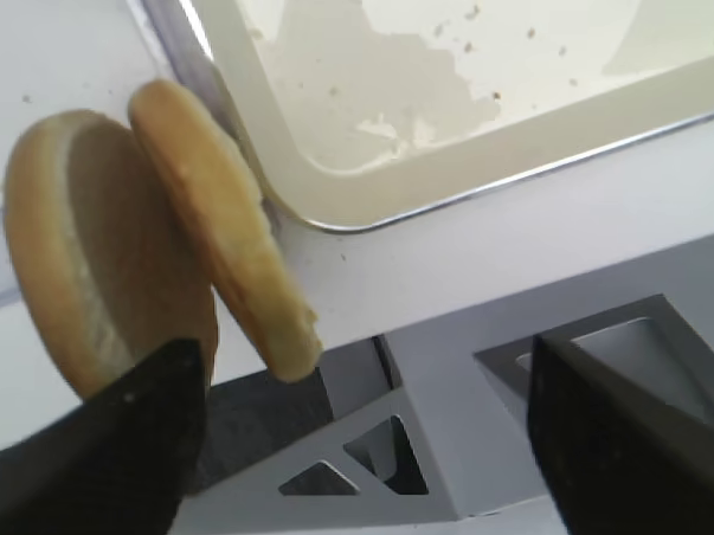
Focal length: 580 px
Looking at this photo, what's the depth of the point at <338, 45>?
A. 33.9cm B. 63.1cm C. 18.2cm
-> C
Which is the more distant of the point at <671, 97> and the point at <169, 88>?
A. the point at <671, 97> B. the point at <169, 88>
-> A
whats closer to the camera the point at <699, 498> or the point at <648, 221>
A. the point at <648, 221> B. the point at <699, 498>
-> B
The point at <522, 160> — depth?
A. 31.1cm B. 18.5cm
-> B
